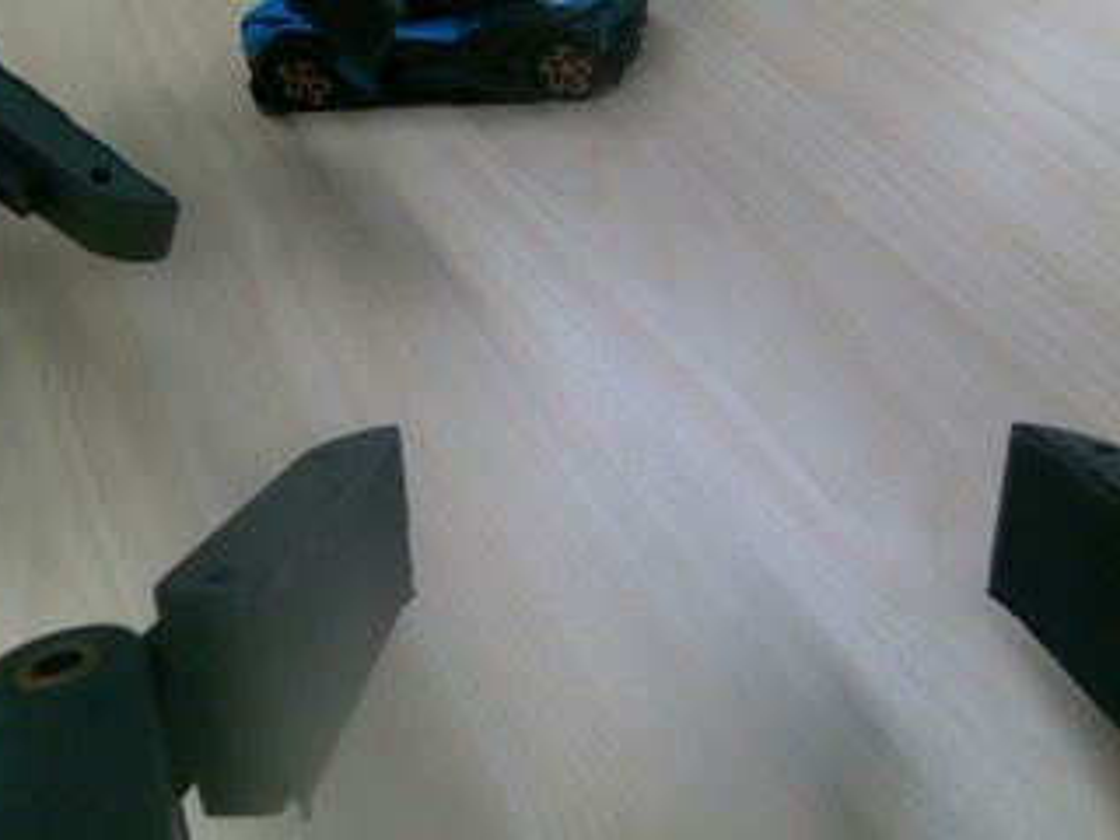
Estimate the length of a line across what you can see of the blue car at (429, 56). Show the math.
Physical span ~ 12.5 cm
Opposite edges: (246, 56), (631, 56)
Span in the image = 631 - 246 = 385 px
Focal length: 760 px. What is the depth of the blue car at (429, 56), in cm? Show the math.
Depth = focal length * physical span / span in the image = 760 * 12.5 / 385 = 24.7 cm
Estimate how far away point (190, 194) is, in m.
0.246
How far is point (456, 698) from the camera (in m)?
0.156
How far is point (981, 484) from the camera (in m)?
0.169
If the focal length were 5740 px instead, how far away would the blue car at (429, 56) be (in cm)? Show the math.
Depth = focal length * physical span / span in the image = 5740 * 12.5 / 385 = 186.4 cm
